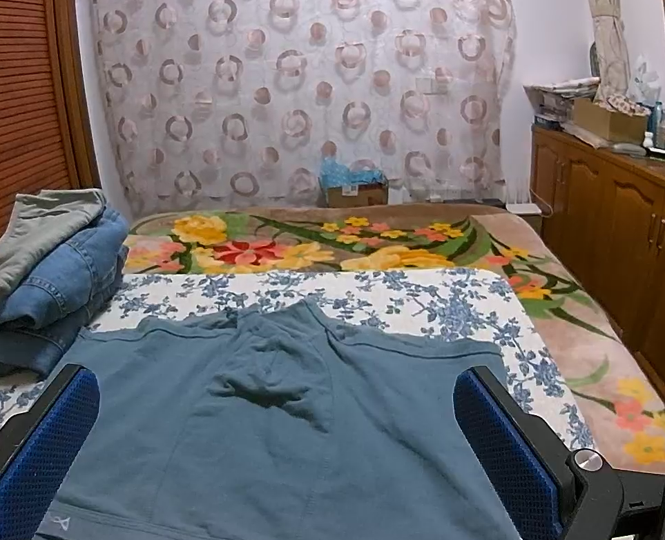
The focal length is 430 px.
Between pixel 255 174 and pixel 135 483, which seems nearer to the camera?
pixel 135 483

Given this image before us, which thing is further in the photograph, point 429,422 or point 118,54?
point 118,54

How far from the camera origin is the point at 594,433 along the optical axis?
1.668ft

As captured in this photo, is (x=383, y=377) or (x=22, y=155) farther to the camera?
(x=22, y=155)

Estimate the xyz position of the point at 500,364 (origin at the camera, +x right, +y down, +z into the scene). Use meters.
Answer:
(0.114, 0.063, 0.280)

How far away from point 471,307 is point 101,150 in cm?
241.4

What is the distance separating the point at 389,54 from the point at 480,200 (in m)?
0.867

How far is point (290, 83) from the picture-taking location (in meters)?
2.067

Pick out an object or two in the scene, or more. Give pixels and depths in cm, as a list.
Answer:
- shorts (280,441): 22.7 cm

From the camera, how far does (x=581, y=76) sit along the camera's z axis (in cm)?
194.1

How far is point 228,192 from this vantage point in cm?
228.1

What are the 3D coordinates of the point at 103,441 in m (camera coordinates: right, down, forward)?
(-0.129, 0.102, 0.219)

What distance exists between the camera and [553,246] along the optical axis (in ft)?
6.410

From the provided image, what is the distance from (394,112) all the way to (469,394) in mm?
2174

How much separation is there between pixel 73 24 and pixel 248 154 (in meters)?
1.176

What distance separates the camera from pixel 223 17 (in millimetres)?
1931

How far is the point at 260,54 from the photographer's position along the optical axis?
6.591 feet

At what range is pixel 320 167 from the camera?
2.220m
